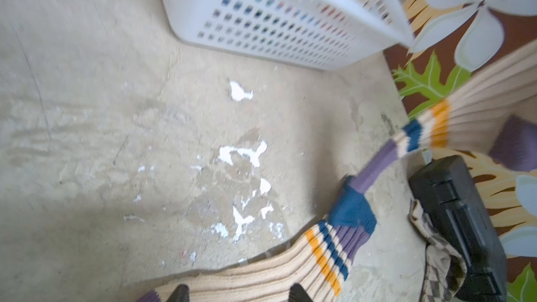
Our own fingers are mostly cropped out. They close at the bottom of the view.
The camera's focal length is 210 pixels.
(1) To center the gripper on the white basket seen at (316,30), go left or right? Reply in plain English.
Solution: With the gripper as reference, the white basket seen at (316,30) sits to the right.
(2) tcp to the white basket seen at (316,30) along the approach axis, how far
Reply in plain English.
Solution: In the gripper's forward direction, the gap from the tips to the white basket seen at (316,30) measures 183 mm.
